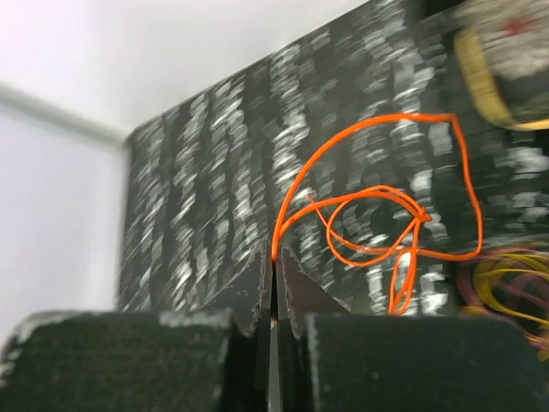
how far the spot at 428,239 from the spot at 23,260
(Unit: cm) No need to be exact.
Approx. 80 cm
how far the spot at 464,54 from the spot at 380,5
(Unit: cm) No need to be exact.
Approx. 22 cm
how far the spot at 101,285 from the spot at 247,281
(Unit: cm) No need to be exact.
Approx. 90 cm
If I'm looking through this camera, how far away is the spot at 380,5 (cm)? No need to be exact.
Approx. 61 cm
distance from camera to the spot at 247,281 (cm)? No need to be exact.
Approx. 10 cm
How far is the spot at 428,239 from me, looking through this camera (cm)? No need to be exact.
Approx. 48 cm
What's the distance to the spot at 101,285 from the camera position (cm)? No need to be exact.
Approx. 89 cm
